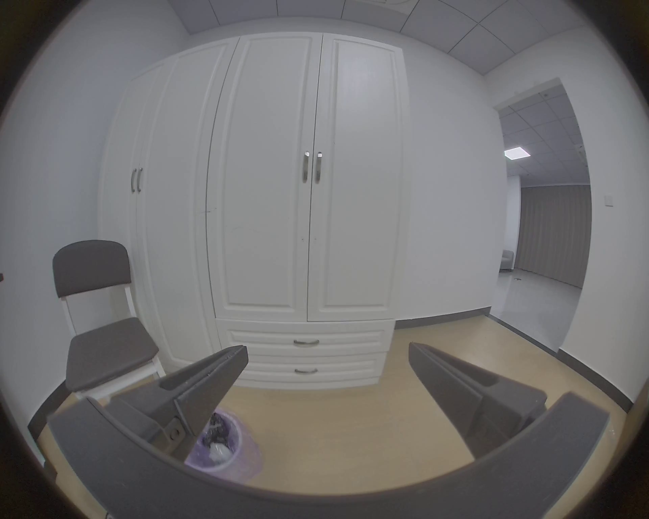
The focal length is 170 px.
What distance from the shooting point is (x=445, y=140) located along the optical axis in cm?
110.4

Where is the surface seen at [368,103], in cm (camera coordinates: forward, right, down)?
(53.8, 17.1, -61.6)

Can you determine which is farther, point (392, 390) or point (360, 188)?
point (392, 390)

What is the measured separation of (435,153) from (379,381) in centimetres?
167.2

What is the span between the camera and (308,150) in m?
0.565

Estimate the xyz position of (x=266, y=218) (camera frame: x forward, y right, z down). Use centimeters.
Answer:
(60.3, -21.1, -14.9)

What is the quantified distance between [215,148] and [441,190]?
59.44 inches

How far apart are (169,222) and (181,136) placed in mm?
361

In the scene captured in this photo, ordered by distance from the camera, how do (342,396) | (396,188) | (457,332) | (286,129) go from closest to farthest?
(286,129), (396,188), (342,396), (457,332)

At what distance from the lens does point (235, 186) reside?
22.27 inches

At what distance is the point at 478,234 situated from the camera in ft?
4.309

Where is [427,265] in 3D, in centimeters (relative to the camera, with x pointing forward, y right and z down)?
(131.9, 84.1, 4.9)

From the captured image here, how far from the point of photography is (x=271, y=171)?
1.868ft

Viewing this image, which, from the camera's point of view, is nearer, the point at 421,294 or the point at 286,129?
the point at 286,129

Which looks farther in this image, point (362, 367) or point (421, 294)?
point (421, 294)

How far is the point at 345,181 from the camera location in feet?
1.975

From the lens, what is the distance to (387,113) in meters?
0.552

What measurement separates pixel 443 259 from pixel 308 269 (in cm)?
126.6

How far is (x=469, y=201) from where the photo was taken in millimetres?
1233

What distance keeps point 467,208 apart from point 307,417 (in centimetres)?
187.7

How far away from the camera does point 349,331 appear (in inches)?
28.64

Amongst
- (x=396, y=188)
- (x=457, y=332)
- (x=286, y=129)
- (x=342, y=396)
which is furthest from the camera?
(x=457, y=332)

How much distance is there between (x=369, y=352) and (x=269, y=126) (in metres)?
1.044
